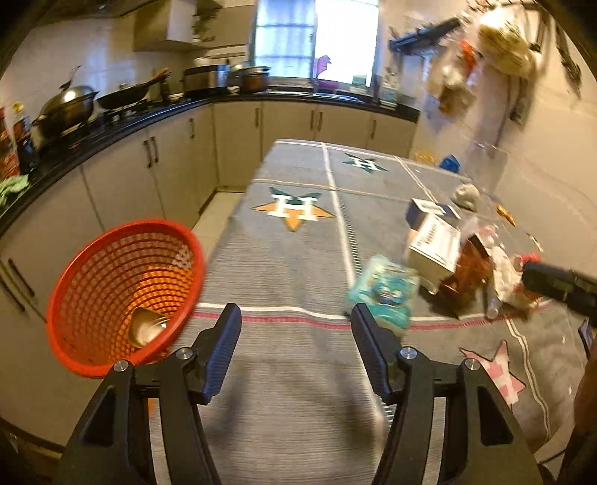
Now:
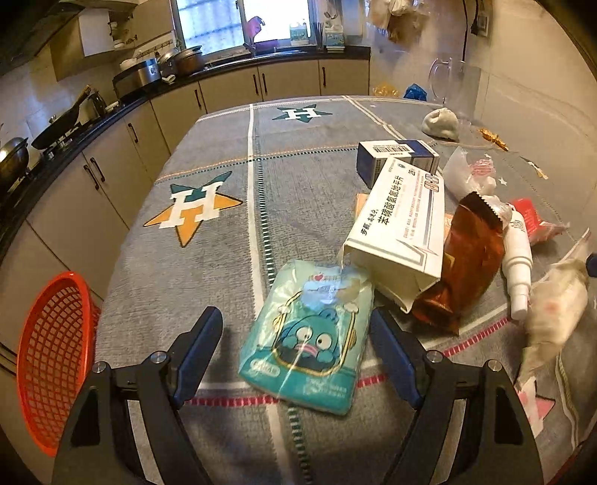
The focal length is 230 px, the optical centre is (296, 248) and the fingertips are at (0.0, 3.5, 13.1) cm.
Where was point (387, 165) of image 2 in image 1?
[429, 216]
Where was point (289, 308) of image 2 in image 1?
[378, 276]
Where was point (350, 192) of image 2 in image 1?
[402, 230]
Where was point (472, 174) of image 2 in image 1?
[479, 233]
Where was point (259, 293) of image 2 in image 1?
[352, 270]
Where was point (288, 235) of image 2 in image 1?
[366, 243]
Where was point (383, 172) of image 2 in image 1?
[426, 220]
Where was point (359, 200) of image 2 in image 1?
[410, 233]
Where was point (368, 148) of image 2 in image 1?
[417, 203]
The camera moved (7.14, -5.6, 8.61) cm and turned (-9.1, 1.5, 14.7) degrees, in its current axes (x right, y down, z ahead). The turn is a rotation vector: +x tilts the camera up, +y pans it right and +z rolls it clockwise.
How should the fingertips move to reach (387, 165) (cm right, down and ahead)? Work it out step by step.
Same point in image 1: (429, 216)
Lens distortion: too large to triangulate
Depth by eye ≈ 16.1 cm
Right of the camera ≈ 7.1 cm
Down from the camera ≈ -6.5 cm
Offset = (right, down, depth) - fingertips = (7.1, -6.5, 16.1) - (0.0, 3.5, 13.1) = (7.1, -10.0, 3.0) cm
Between the fingers? no
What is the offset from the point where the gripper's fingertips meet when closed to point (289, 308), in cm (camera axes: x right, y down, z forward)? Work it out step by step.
Same point in image 1: (378, 276)
Lens distortion: small
With the camera's turn undone = (378, 276) rotated by (9.1, -1.5, -14.7) degrees = (371, 219)
Disparity in y = 219 - 308 = -89 px
Pixels from centre = 219 - 248 = -29 px
Depth = (focal length × move down - pixels from centre × move ahead) / disparity = (230 × (-5.6) - (-29) × 8.61) / (-89) = (-1288 - (-249.69)) / (-89) = -1038.31 / (-89) = 11.7 cm
Right of the camera ≈ -0.4 cm
Down from the camera ≈ 3.2 cm
Offset = (right, down, depth) - fingertips = (-0.4, 3.2, 11.7) - (0.0, 3.5, 13.1) = (-0.4, -0.3, -1.4) cm
Between the fingers? yes
